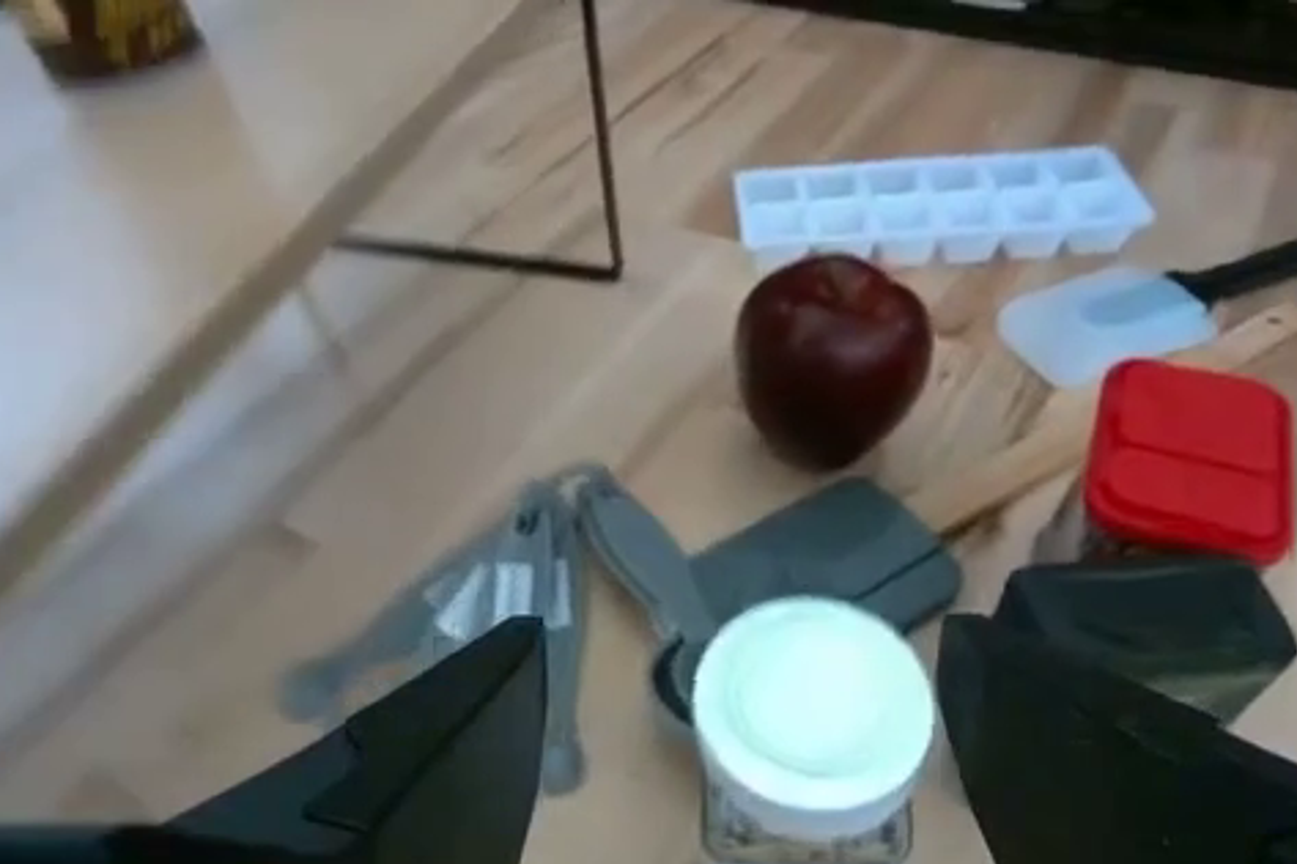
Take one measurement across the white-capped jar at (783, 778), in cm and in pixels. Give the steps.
Physical size ≈ 3.8 cm
Edge pixels: (708, 778), (914, 778)
Apparent size = 914 - 708 = 206 px
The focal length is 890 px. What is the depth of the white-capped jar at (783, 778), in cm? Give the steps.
Distance from the camera = focal length * physical size / apparent size = 890 * 3.8 / 206 = 16.4 cm
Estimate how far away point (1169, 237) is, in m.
0.443
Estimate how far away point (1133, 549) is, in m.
0.236
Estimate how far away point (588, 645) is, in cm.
31.7
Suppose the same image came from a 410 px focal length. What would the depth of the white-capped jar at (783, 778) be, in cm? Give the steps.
Distance from the camera = focal length * physical size / apparent size = 410 * 3.8 / 206 = 7.6 cm
